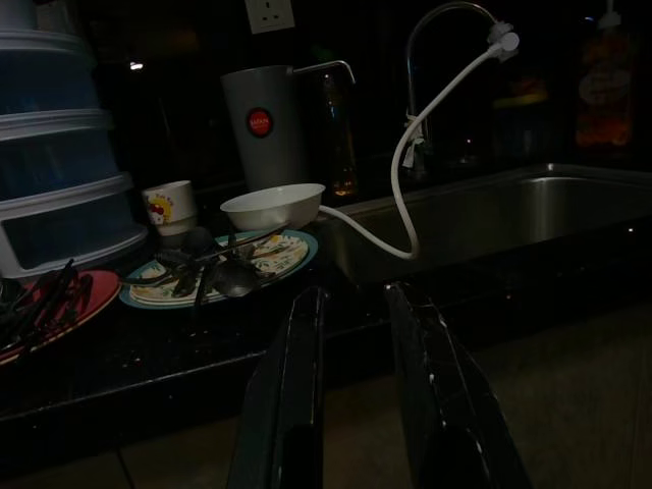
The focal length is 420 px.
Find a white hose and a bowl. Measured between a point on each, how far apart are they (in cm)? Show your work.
White hose: pixel (399, 198), depth ≈ 63.1 cm
Bowl: pixel (288, 204), depth ≈ 55.9 cm
Gap across the image ≈ 16.1 cm
Depth gap = 63.1 - 55.9 = 7.2 cm
Total distance = sqrt(gap across the image^2 + depth gap^2) = sqrt(16.1^2 + 7.2^2) = 17.6 cm
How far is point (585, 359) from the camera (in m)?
0.409
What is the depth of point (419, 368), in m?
0.076
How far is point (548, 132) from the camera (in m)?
0.859
